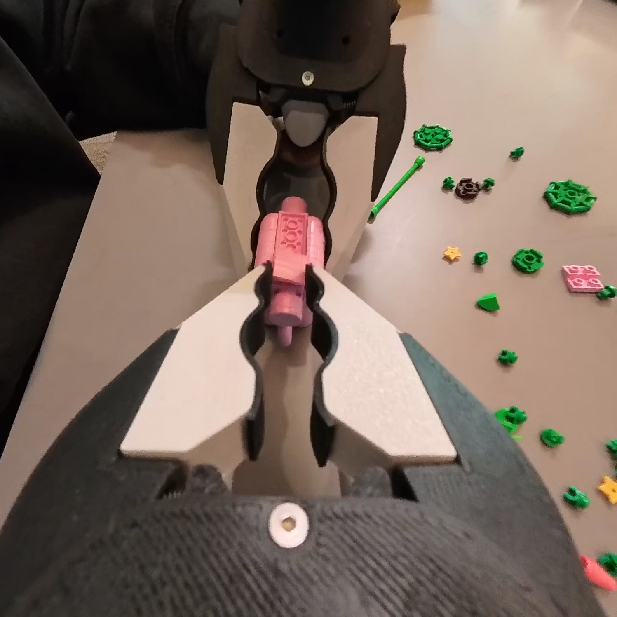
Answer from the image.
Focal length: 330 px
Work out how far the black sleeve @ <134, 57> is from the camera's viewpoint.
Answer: Around 25.4 centimetres.
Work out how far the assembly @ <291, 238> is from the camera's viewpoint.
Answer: Around 17.0 centimetres.
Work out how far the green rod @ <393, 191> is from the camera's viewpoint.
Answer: Around 24.1 centimetres.
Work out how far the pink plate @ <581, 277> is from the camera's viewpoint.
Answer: Around 20.4 centimetres.
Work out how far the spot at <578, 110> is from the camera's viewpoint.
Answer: Around 27.6 centimetres.
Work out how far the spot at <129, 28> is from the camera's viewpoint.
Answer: Around 24.4 centimetres.
